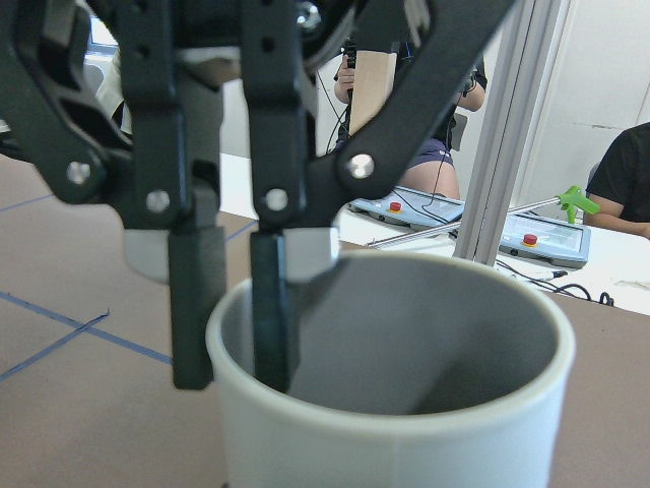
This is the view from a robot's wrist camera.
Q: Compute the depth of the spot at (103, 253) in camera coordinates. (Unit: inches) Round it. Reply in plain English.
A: Relative to the camera, the spot at (103, 253) sits at a depth of 28 inches.
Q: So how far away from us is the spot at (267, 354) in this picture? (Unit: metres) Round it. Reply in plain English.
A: Relative to the camera, the spot at (267, 354) sits at a depth of 0.12 metres.
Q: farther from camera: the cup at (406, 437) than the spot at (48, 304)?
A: No
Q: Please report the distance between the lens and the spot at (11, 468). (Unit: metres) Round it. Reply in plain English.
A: The camera is separated from the spot at (11, 468) by 0.37 metres.
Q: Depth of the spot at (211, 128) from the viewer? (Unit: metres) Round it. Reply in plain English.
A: The spot at (211, 128) lies at roughly 0.12 metres from the camera.
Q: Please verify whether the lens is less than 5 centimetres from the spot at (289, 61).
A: No
